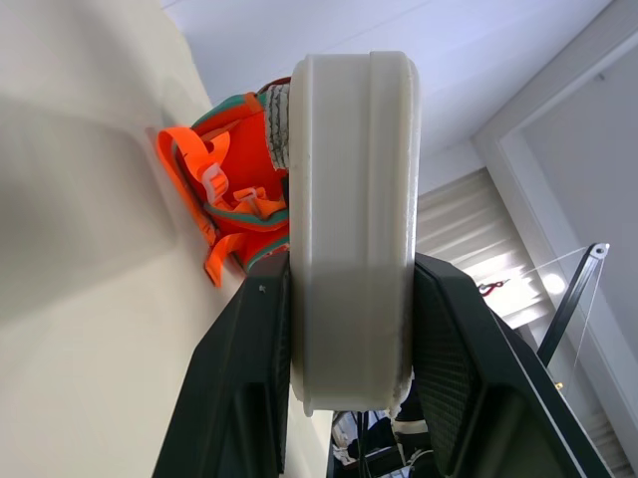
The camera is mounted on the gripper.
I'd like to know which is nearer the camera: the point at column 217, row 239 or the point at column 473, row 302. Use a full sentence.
Weighing the point at column 217, row 239 against the point at column 473, row 302 for camera distance, the nearer is the point at column 473, row 302.
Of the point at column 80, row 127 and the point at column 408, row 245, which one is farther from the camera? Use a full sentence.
Given the point at column 408, row 245 and the point at column 80, row 127, the farther one from the lens is the point at column 80, row 127.
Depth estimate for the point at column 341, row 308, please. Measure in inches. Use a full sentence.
The estimated depth of the point at column 341, row 308 from the camera is 3.3 in.
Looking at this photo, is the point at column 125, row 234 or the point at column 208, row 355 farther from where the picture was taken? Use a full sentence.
In this photo, of the point at column 125, row 234 and the point at column 208, row 355, the more distant one is the point at column 125, row 234.
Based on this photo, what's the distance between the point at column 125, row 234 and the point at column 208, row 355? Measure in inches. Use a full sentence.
The distance separating the point at column 125, row 234 and the point at column 208, row 355 is roughly 8.4 in.
